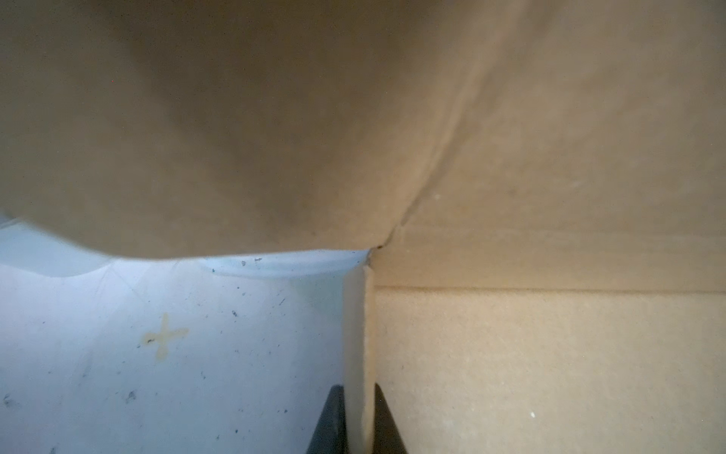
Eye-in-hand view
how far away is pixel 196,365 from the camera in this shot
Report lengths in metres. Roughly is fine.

0.14 metres or so.

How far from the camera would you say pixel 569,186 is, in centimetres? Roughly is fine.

Around 5 centimetres.

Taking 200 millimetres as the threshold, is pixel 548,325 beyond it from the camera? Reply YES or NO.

NO

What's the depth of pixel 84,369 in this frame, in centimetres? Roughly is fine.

Close to 14 centimetres.

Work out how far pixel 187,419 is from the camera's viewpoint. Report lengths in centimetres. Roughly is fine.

It's 14 centimetres away.

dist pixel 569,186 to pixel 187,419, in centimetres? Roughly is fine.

roughly 18 centimetres

